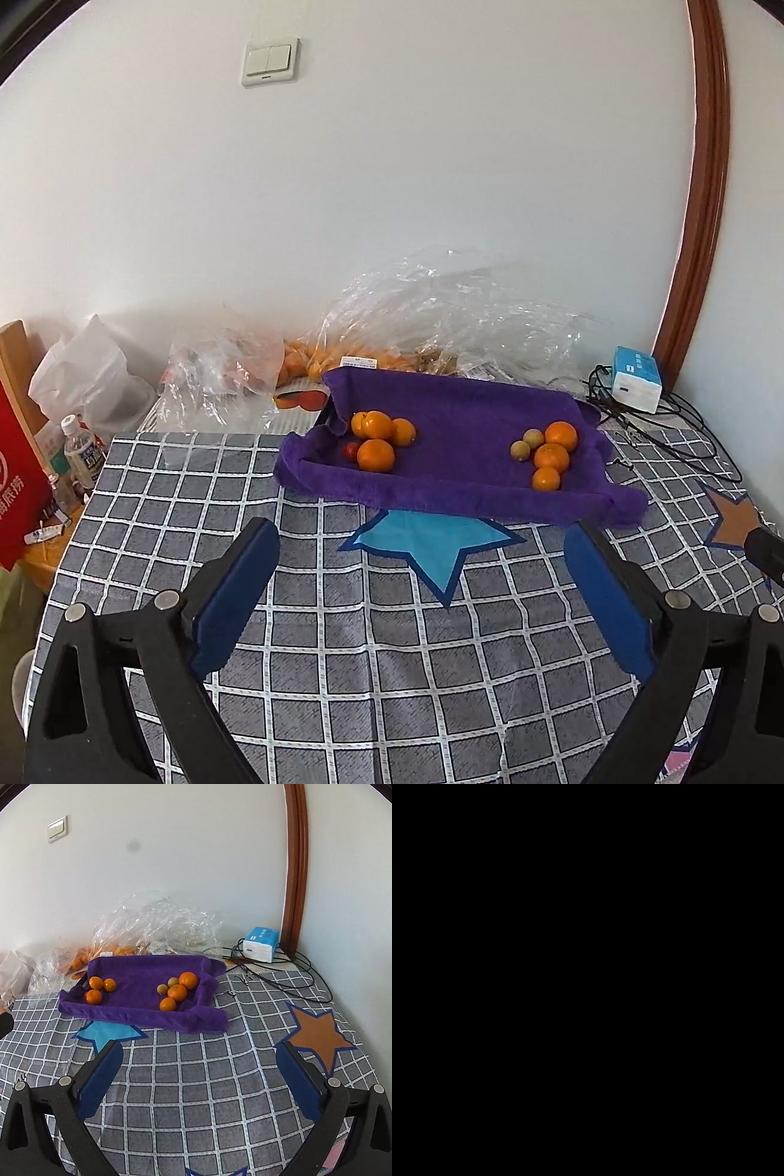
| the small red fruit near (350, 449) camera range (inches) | 16 |
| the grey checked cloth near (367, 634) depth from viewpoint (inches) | 9 |
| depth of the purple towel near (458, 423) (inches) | 19 |
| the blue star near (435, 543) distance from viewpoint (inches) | 13 |
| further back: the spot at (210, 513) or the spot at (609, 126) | spot at (609, 126) |
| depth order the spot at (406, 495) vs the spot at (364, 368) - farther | spot at (364, 368) |
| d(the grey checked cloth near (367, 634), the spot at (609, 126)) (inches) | 31 |
